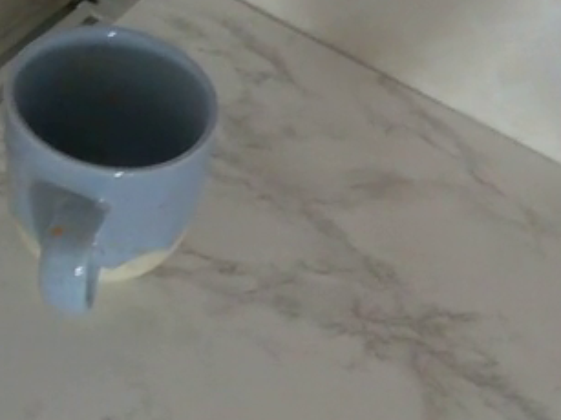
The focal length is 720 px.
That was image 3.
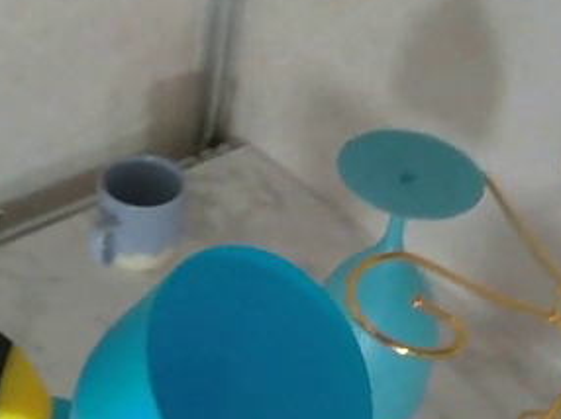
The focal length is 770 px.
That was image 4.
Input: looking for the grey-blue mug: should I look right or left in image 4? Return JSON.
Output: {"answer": "left"}
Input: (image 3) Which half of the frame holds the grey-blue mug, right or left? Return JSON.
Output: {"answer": "left"}
